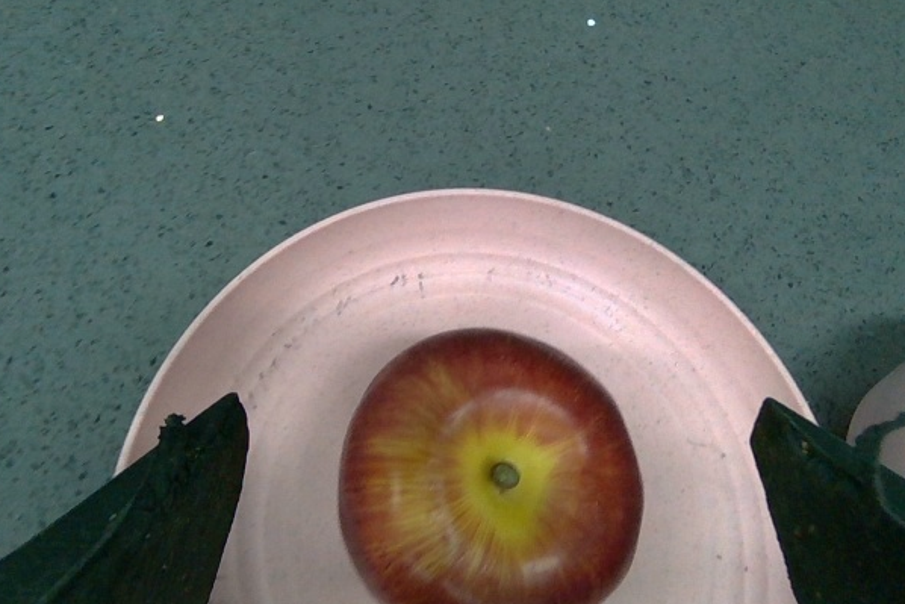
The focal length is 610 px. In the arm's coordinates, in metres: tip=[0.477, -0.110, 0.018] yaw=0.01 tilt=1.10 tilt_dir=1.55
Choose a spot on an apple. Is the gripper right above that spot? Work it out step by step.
Apple: at (492, 489)
Spot straight below the gripper: (469, 482)
Error right in the image ≈ 0.006 m
Error up in the image ≈ 0.000 m
Image right, in the arm's axes = (cos(yaw), sin(yaw)) = (cos(0.01), sin(0.01)) = (1.000, 0.010)
Image up, in the arm's axes = (-sin(yaw), cos(yaw)) = (-0.010, 1.000)
Move = error right × image right + error up × image up = 0.006 × (1.000, 0.010) + 0.000 × (-0.010, 1.000) = (0.006, 0.000) m
Goal = tip + move = (0.477, -0.110) + (0.006, 0.000) = (0.483, -0.110) m
Length of the move = √(0.006² + 0.000²) = 0.006 m
Lined up (within 0.02 m)? 0.006 < 0.02, so yes
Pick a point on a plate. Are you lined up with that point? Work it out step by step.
Plate: at (410, 285)
Spot straight below the gripper: (469, 482)
Error right in the image ≈ -0.013 m
Error up in the image ≈ 0.089 m
Image right, in the arm's axes = (cos(yaw), sin(yaw)) = (cos(0.01), sin(0.01)) = (1.000, 0.010)
Image up, in the arm's axes = (-sin(yaw), cos(yaw)) = (-0.010, 1.000)
Move = error right × image right + error up × image up = -0.013 × (1.000, 0.010) + 0.089 × (-0.010, 1.000) = (-0.014, 0.089) m
Goal = tip + move = (0.477, -0.110) + (-0.014, 0.089) = (0.463, -0.021) m
Length of the move = √((-0.014)² + 0.089²) = 0.090 m
Lined up (within 0.02 m)? 0.090 ≥ 0.02, so no
